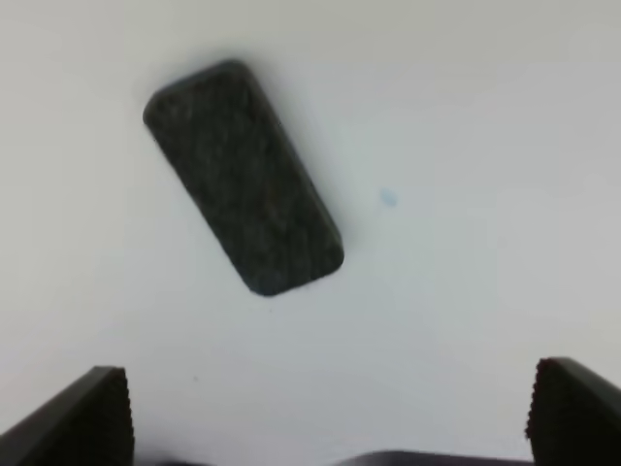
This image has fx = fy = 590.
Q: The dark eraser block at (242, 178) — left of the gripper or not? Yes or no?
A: Yes.
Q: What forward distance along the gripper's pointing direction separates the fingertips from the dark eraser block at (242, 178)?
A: 15.7 cm.
